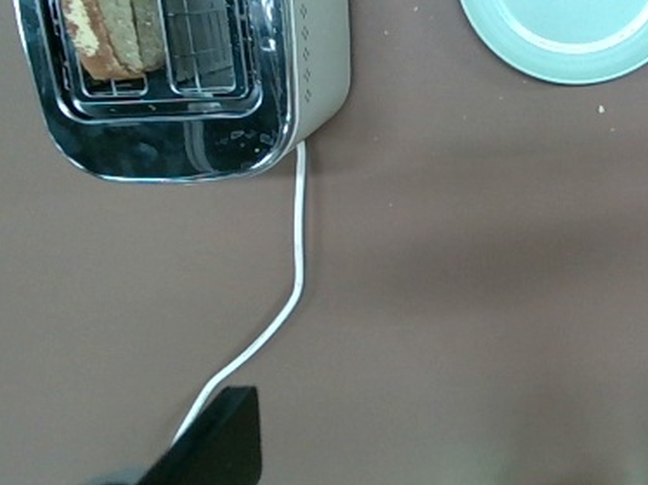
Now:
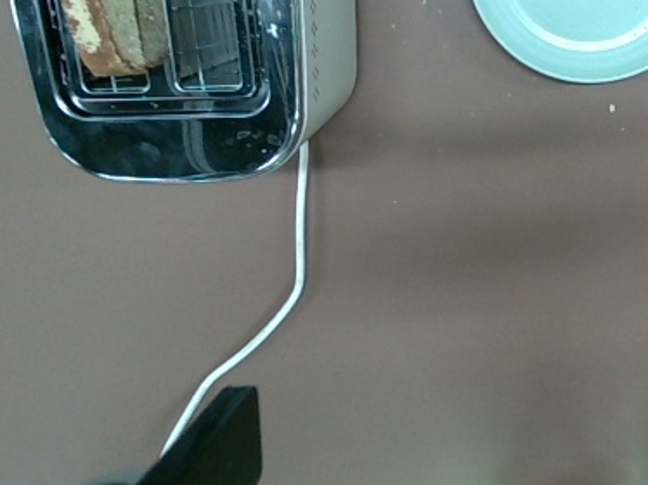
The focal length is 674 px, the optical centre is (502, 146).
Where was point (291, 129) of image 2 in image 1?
[283, 128]
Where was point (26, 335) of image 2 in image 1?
[34, 340]
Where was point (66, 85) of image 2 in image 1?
[68, 90]
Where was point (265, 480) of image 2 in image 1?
[266, 481]
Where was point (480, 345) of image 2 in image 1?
[477, 346]
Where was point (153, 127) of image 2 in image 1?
[151, 128]
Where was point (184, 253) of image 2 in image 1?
[186, 258]
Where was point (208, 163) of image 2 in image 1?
[209, 164]
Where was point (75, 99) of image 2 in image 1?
[76, 103]
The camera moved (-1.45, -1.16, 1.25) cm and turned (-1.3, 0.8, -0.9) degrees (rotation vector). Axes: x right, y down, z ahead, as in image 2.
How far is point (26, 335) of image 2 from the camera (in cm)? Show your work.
In image 1: (34, 340)
Lens distortion: too large to triangulate
Estimated depth ≈ 60.8 cm
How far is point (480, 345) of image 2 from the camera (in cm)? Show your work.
In image 1: (477, 346)
Lens distortion: small
Corrected for the turn = (477, 346) rotated by (1.3, -0.8, 0.9) degrees = (465, 329)
Shift in y = 329 - 345 = -16 px
Pixels from centre = 329 - 146 = 183 px
Depth = (focal length × move down - pixels from centre × move ahead) / shift = (674 × (-1.16) - 183 × 1.25) / (-16) = (-781.84 - 228.75) / (-16) = -1010.59 / (-16) = 63.2 cm
